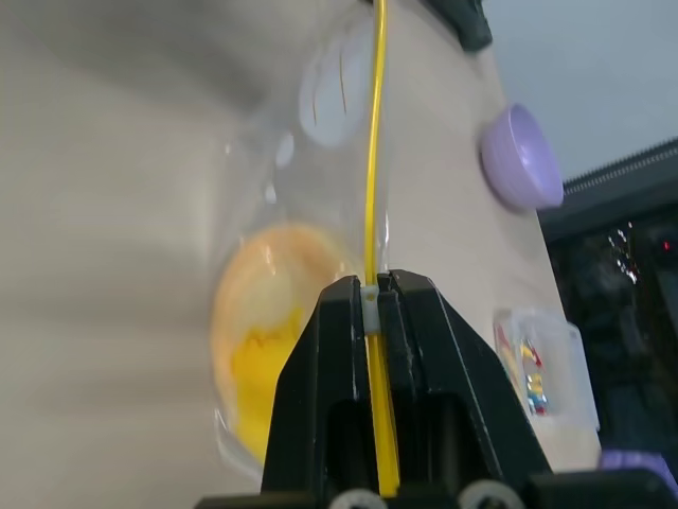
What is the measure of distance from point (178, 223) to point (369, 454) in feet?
0.548

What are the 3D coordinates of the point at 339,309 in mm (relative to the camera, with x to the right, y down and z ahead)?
(1, 10, 78)

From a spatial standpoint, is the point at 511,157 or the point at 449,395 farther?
the point at 511,157

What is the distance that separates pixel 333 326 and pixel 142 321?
0.439 ft

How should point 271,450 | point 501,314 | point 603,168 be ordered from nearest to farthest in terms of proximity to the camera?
point 271,450 → point 501,314 → point 603,168

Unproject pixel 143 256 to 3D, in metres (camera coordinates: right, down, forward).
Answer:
(-0.085, 0.001, 0.186)

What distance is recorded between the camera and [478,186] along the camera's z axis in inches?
18.28

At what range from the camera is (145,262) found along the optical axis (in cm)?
18.6

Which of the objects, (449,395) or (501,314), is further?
(501,314)

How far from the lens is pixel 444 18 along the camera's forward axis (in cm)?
52.1

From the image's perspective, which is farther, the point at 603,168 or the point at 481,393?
the point at 603,168

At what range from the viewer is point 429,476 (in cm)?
6.6

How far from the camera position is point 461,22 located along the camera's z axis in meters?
0.518

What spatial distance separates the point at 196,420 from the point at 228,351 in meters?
0.034

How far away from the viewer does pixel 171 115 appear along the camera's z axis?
21.5 cm

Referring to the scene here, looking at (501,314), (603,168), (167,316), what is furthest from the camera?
(603,168)

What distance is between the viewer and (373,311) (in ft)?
0.269

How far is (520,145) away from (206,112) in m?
0.394

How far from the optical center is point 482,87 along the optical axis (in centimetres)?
57.3

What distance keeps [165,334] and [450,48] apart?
0.511 meters

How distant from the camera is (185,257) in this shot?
201mm

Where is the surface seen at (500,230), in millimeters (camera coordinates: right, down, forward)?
(191, -27, 471)

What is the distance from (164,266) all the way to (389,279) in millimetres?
137
